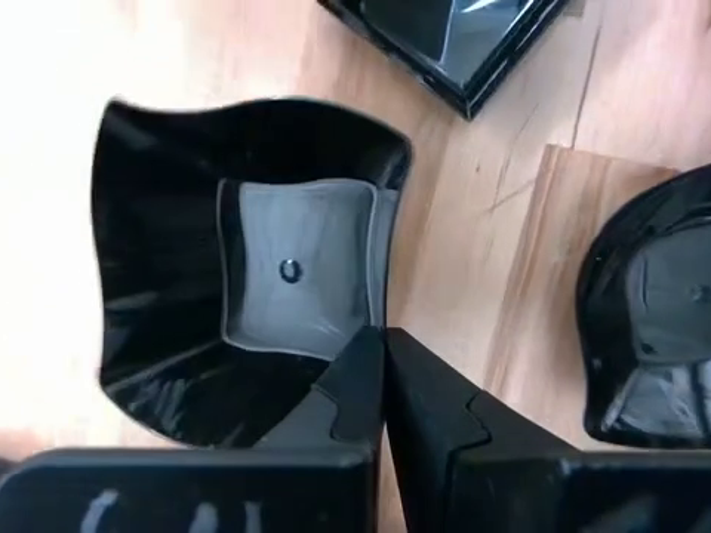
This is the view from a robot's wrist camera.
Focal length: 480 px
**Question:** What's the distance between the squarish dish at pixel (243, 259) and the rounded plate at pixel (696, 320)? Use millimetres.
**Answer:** Estimated: 141 millimetres.

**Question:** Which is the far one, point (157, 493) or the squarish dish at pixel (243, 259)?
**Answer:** the squarish dish at pixel (243, 259)

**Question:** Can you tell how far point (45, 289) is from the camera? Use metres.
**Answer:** I'd say 0.196 metres.

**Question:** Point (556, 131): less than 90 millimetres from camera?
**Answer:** no

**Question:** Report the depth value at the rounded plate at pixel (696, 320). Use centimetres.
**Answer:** Estimated at 15.0 centimetres.

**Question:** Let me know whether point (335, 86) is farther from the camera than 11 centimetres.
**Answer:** yes

